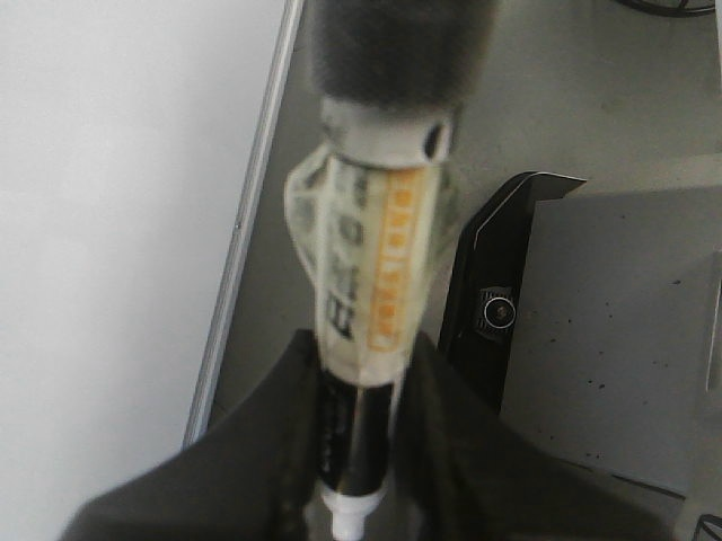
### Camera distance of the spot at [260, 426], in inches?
Somewhere near 3.2 inches.

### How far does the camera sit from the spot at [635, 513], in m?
It's 0.062 metres away.

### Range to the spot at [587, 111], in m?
I'd say 1.102 metres.

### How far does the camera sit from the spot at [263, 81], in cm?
41.6 centimetres.

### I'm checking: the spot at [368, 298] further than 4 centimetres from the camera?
yes

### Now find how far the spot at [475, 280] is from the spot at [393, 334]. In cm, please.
Estimated: 88.3 centimetres.

